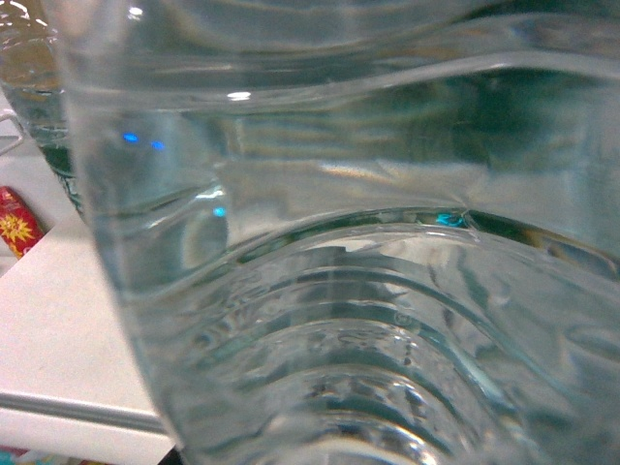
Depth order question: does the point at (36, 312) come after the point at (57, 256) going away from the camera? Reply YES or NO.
NO
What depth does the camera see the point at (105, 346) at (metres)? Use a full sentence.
The point at (105, 346) appears at a camera distance of 0.25 m.
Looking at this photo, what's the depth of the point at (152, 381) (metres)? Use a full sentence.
The point at (152, 381) appears at a camera distance of 0.22 m.
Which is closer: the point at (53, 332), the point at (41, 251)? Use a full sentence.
Comparing the point at (53, 332) and the point at (41, 251), the smaller distance from the camera belongs to the point at (53, 332).
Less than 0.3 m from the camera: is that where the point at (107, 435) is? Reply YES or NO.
YES
